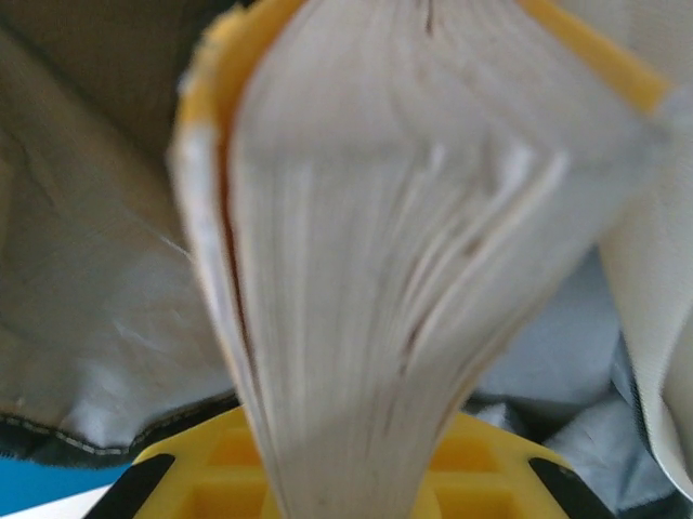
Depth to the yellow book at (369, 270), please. The depth is 5.4 centimeters.
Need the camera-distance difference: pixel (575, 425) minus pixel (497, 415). Approximately -2.9 centimeters.
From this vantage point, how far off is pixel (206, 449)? 6.6 centimeters.
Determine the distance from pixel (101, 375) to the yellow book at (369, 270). Around 12.4 centimeters, point to point.
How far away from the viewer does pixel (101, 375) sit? Depth: 13.9 centimeters.
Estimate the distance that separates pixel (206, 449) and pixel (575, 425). About 14.1 centimeters.
